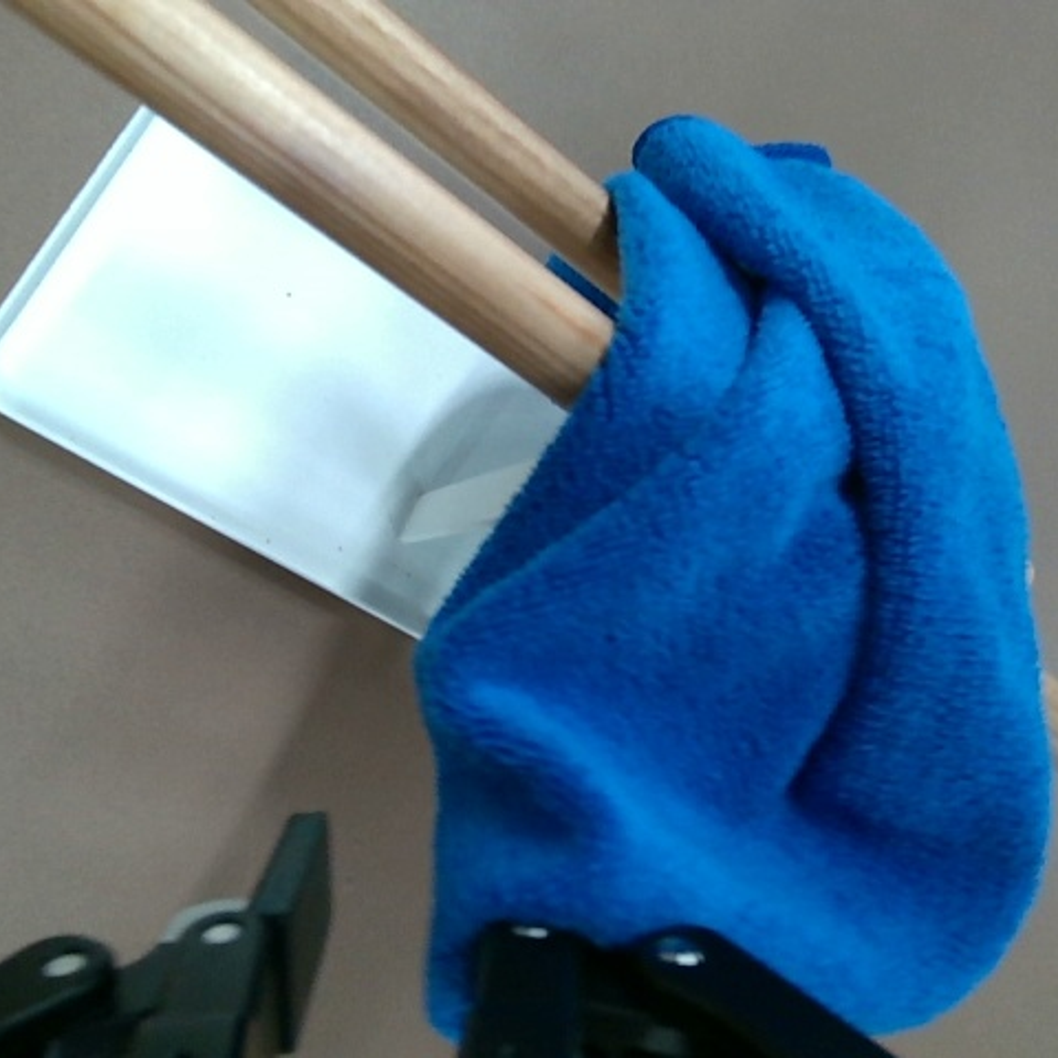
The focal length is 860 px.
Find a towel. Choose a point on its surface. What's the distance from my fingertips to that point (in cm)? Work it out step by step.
Where the fingertips would meet: pixel (402, 861), depth ≈ 16.4 cm
Towel: pixel (726, 673), depth ≈ 12.0 cm
Forward = object depth - fingertip depth = 12.0 - 16.4 = -4.4 cm
Right of the fingertips ≈ 4.8 cm
Down from the fingertips ≈ -4.3 cm
Total distance = √(forward² + right² + down²) = √((-4.4)² + 4.8² + (-4.3)²) = 7.8 cm
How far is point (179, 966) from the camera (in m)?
0.110
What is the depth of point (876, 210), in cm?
14.4
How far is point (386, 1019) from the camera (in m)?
0.240
